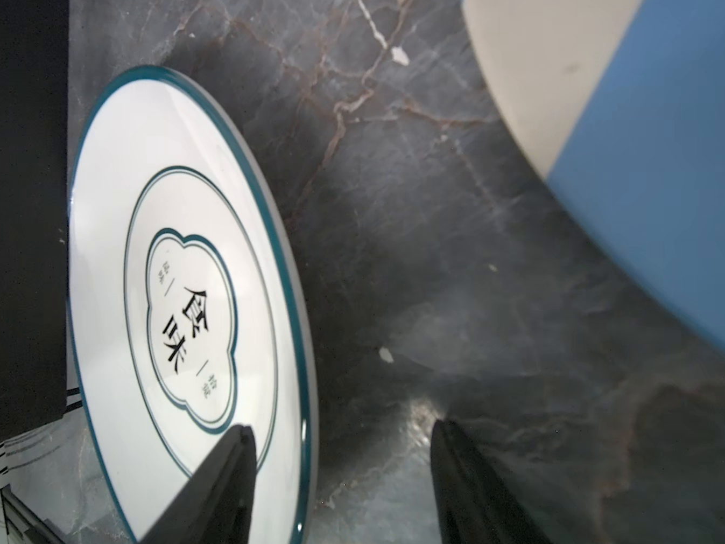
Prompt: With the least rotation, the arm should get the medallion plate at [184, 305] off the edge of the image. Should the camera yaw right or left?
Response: Right.

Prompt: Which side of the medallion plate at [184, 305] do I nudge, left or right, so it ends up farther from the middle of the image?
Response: Right.

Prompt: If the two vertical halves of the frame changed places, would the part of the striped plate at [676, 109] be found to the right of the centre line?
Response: No.

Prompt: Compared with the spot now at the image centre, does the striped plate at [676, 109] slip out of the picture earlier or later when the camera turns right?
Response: Later.

